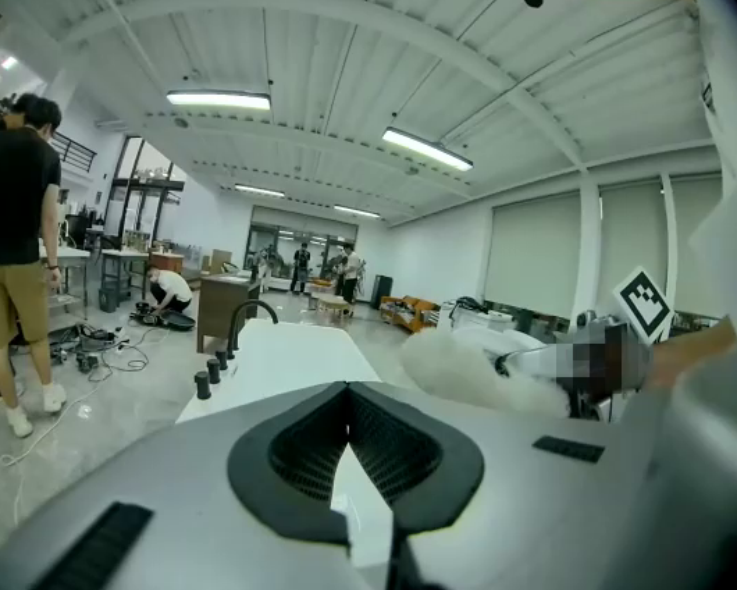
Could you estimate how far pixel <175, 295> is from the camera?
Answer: approx. 205.7 centimetres
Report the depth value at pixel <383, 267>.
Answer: approx. 561.8 centimetres
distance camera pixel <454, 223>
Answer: approx. 393.9 centimetres
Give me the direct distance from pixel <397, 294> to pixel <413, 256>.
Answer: approx. 110.3 centimetres
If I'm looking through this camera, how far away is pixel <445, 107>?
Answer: approx. 164.7 centimetres
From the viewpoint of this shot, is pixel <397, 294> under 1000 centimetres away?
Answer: yes
